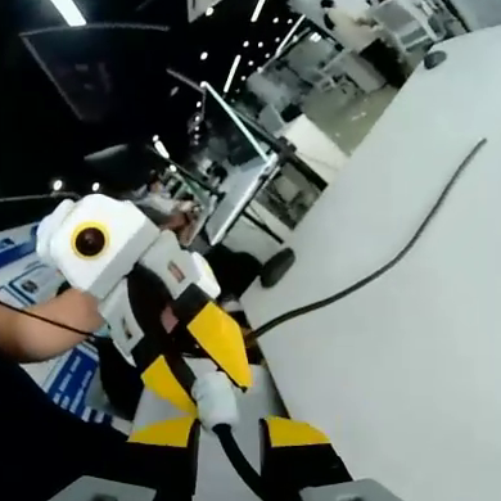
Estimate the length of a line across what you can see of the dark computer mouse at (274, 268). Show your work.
Real size: about 9.4 cm
Opposite edges: (260, 283), (292, 252)
Size in pixels = sqrt((292 - 260)^2 + (283 - 252)^2) = 45 px
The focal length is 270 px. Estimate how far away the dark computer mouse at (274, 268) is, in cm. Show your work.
Distance from the camera = focal length * real size / size in pixels = 270 * 9.4 / 45 = 56.4 cm
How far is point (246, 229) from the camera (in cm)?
184.2
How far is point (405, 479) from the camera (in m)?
0.137
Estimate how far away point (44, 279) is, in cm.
205.5
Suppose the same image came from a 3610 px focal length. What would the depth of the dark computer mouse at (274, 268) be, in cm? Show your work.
Distance from the camera = focal length * real size / size in pixels = 3610 * 9.4 / 45 = 754.1 cm
